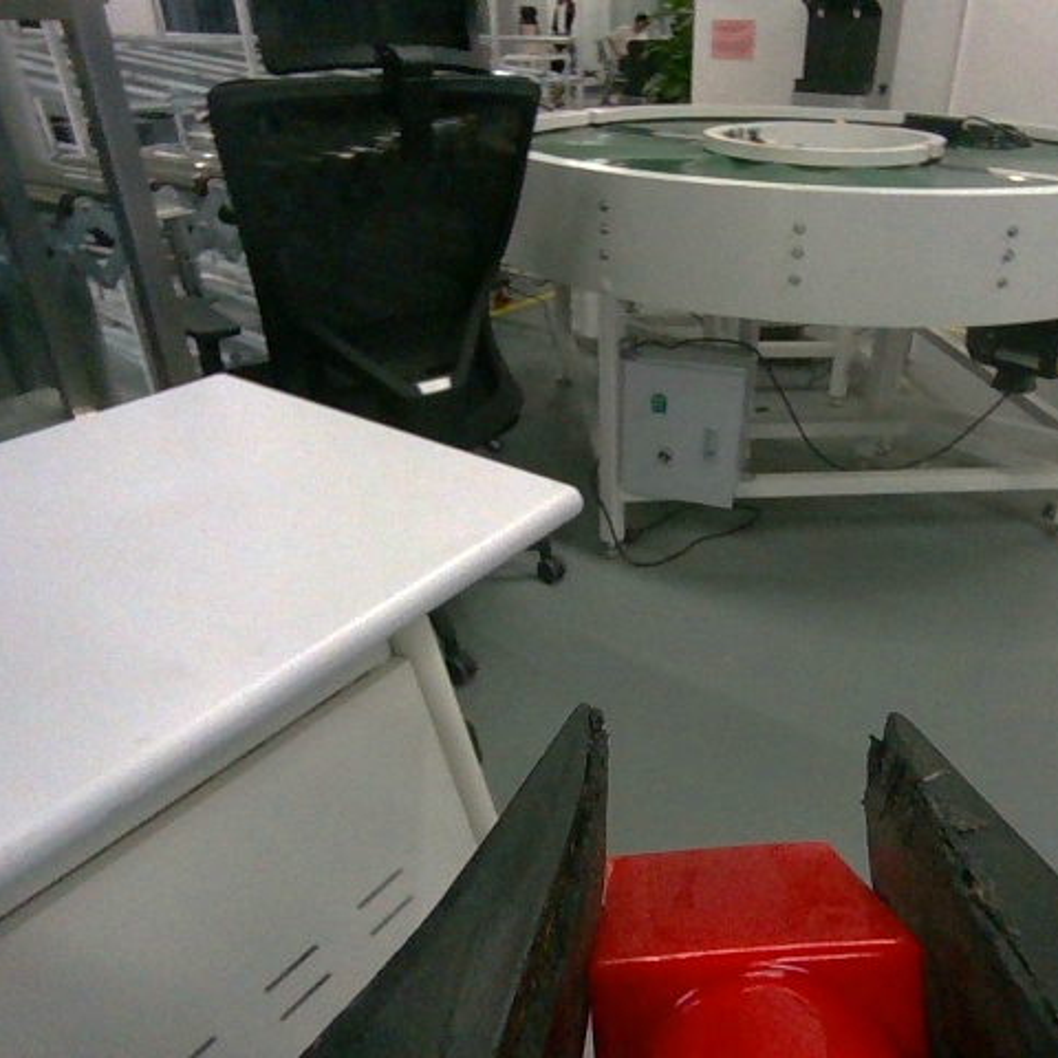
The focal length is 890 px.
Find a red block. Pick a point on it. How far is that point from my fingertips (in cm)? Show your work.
Where the fingertips would meet: at (722, 752), depth ~ 10.1 cm
Red block: at (754, 955), depth ~ 7.7 cm
Ahead = object depth - fingertip depth = 7.7 - 10.1 = -2.4 cm
Right of the fingertips ~ 0.1 cm
Down from the fingertips ~ 1.2 cm
Total distance = sqrt(ahead**2 + right**2 + down**2) = sqrt((-2.4)**2 + 0.1**2 + 1.2**2) = 2.7 cm
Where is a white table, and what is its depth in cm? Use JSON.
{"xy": [173, 574], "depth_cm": 60.6}
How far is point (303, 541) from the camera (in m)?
0.64
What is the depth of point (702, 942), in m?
0.08
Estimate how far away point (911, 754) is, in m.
0.09
